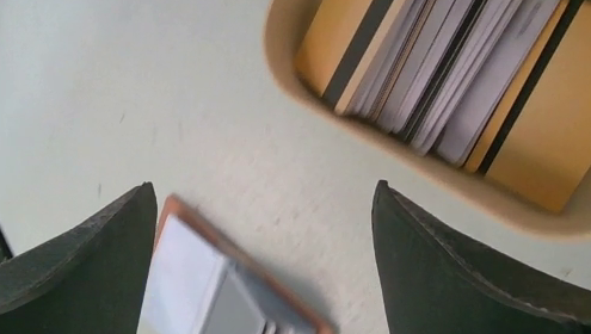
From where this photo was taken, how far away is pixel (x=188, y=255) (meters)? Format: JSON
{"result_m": 0.366}
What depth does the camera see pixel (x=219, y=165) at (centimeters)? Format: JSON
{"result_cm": 35.6}
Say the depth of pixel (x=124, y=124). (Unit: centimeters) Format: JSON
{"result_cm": 41.0}
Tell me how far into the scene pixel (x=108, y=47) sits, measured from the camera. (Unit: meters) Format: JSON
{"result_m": 0.412}
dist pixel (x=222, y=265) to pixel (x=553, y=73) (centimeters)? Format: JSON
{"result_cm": 23.0}
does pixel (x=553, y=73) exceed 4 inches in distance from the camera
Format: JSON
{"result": true}
